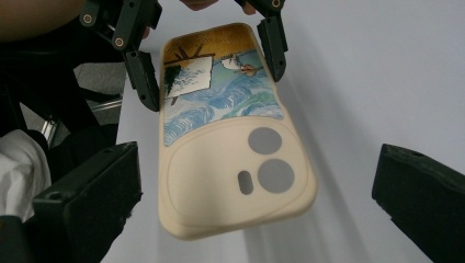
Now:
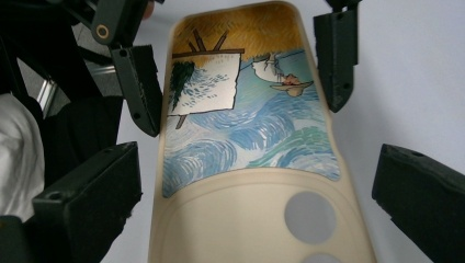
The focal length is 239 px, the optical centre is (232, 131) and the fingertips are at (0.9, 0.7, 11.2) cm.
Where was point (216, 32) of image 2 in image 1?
[194, 45]
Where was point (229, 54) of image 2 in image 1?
[205, 57]
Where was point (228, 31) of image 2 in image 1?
[203, 44]
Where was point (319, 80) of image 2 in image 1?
[266, 64]
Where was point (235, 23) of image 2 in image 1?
[207, 39]
